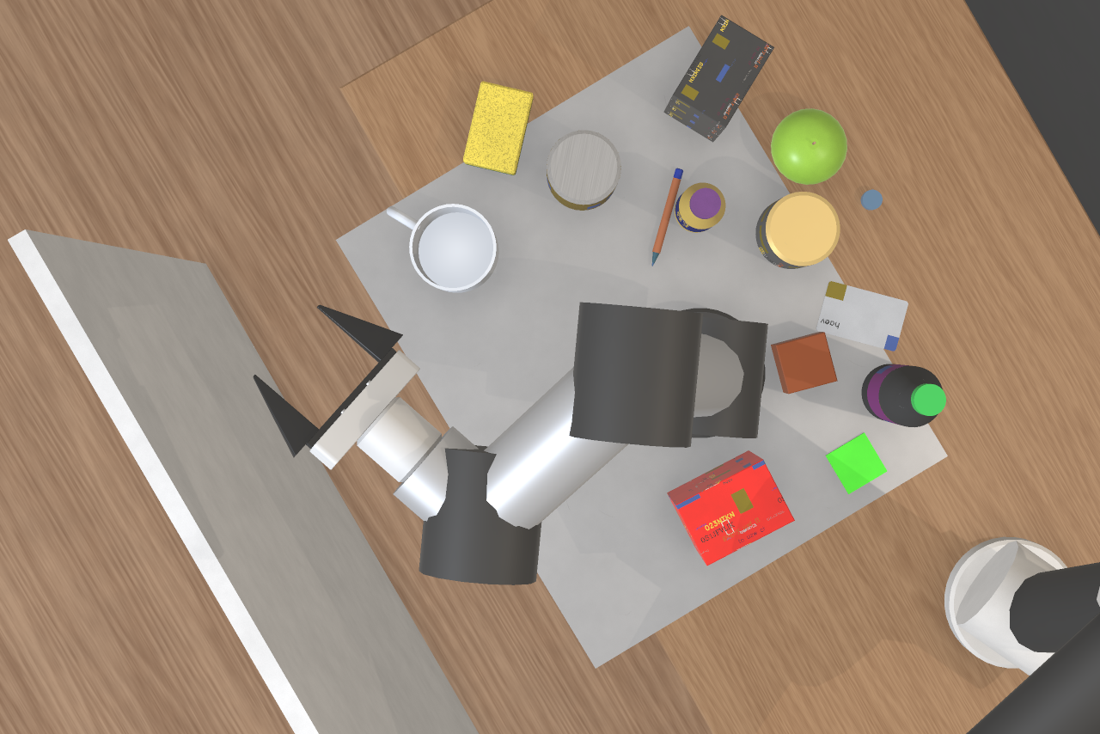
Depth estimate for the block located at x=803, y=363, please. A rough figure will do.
~2.1 m.
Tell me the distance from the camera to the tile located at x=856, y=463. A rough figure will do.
~2.2 m.
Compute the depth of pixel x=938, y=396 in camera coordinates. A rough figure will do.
~2.0 m.
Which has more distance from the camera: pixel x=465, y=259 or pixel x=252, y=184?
Pixel x=252, y=184.
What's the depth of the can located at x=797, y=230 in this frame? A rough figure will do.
~2.1 m.
